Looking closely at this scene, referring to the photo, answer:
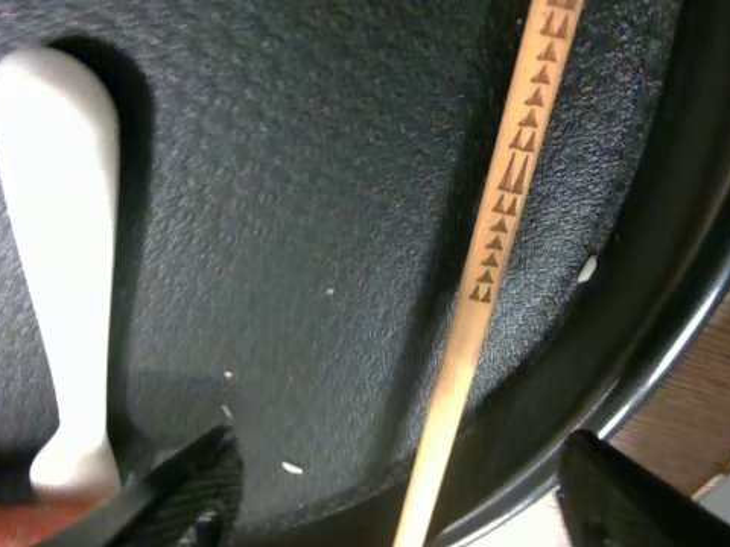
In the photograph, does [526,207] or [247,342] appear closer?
[526,207]

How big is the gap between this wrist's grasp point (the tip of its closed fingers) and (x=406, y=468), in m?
0.06

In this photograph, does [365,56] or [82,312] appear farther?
[82,312]

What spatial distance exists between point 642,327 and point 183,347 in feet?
0.36

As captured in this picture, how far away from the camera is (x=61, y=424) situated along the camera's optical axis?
5.76 inches

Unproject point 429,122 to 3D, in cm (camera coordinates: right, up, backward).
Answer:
(1.3, 2.9, -9.4)

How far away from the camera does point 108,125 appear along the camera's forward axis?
9.8 cm

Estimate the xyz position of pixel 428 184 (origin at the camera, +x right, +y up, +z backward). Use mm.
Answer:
(13, 18, -101)

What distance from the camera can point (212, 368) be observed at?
0.443 feet

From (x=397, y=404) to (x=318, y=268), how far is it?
46 mm

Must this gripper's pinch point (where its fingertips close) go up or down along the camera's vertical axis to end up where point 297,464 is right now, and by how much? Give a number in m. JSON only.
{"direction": "down", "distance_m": 0.024}

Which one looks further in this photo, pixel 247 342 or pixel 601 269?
pixel 247 342

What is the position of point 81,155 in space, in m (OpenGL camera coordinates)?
(-0.055, 0.023, -0.100)

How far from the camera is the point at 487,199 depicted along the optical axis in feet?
0.29

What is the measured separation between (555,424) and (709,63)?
0.257 ft

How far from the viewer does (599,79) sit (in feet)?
0.28

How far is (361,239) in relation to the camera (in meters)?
0.11

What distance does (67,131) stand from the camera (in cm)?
9.8

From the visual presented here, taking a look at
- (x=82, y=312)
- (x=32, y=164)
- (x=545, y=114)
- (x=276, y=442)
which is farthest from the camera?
(x=276, y=442)

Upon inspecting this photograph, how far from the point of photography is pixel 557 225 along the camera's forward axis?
0.10m

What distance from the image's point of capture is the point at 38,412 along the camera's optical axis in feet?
0.50

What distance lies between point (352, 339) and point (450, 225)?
0.129 feet

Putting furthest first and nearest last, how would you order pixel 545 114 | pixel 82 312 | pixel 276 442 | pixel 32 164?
pixel 276 442 > pixel 82 312 > pixel 32 164 > pixel 545 114

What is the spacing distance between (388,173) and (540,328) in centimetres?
5.2

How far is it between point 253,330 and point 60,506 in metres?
0.09

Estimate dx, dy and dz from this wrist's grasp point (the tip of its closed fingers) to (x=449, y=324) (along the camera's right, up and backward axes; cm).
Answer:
(1.4, 2.2, -2.4)

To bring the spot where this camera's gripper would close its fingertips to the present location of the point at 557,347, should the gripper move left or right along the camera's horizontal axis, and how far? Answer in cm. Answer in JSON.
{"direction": "right", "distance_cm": 3.8}
